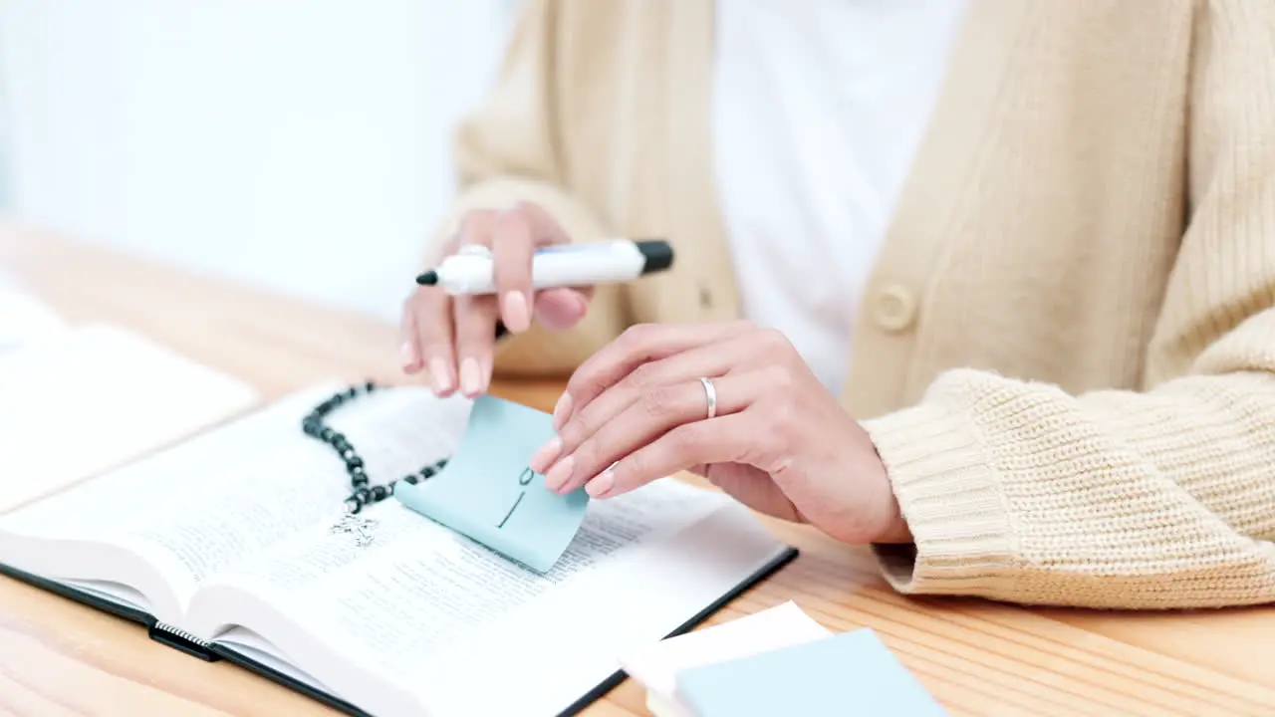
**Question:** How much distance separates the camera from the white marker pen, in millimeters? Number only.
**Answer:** 840

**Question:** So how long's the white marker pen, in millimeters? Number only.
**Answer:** 122

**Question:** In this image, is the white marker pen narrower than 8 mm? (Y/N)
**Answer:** N

